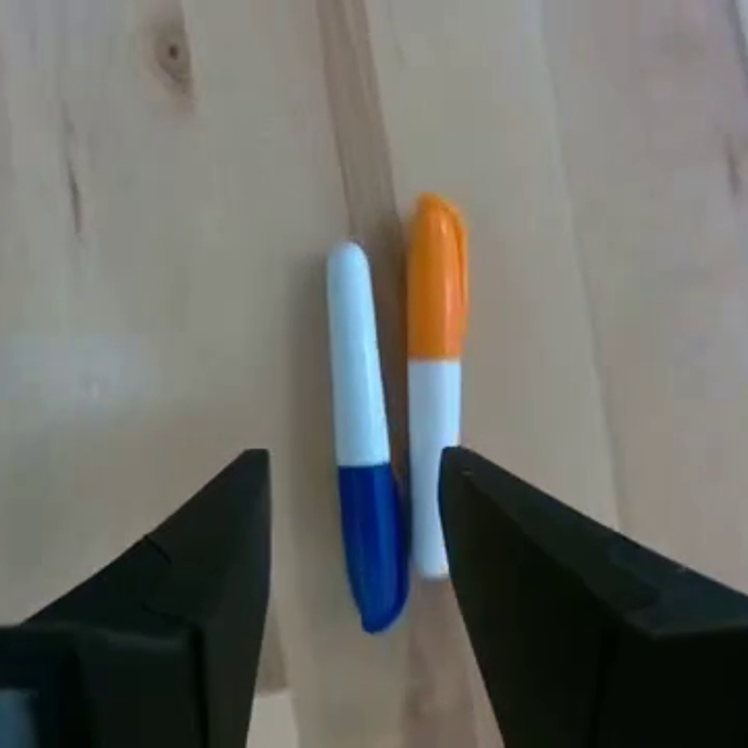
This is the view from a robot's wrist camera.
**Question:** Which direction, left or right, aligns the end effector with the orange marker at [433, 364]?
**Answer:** right

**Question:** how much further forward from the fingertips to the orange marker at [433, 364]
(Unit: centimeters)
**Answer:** 5.1

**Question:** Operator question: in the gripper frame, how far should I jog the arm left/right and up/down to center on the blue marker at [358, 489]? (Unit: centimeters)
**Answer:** right: 0.2, down: 2.3

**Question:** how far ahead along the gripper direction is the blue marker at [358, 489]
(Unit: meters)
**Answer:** 0.040

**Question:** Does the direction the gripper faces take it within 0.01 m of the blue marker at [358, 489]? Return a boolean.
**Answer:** false

